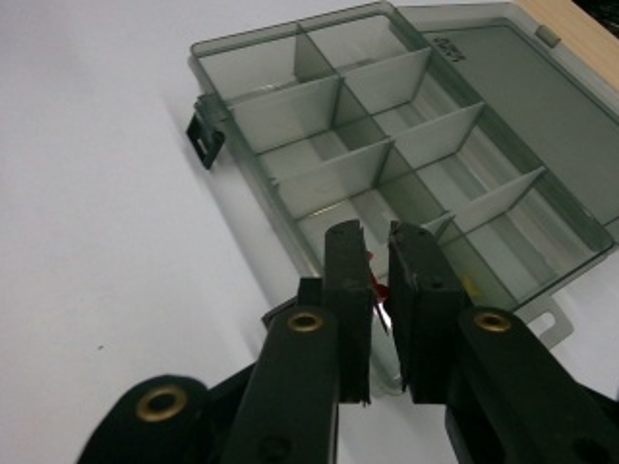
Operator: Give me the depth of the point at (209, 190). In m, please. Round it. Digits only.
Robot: 0.23
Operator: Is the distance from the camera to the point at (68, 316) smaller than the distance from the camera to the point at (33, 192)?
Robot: yep
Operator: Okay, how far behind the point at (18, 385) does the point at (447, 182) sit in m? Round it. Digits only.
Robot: 0.07
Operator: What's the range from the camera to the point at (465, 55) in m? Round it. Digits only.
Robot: 0.29
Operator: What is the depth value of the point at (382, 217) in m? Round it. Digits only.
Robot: 0.23
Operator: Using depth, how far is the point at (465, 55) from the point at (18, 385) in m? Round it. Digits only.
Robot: 0.31
